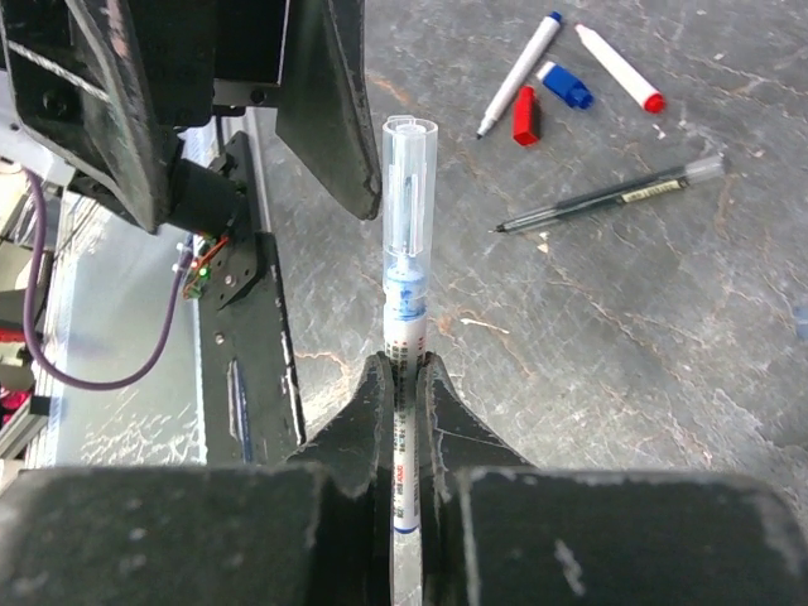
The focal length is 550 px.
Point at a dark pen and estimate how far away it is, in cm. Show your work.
Position in the image: (672, 179)
Edge pixels: (494, 231), (723, 164)
Apparent size = sqrt((723 - 494)^2 + (231 - 164)^2) = 239 px
Physical size ≈ 11.8 cm
Depth = focal length * physical size / apparent size = 550 * 11.8 / 239 = 27.2 cm
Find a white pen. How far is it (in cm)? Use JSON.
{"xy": [538, 43], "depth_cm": 32.6}
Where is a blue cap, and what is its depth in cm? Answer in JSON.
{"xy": [561, 81], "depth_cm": 30.2}
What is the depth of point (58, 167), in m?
0.414
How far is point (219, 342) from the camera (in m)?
0.485
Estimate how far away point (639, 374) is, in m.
0.241
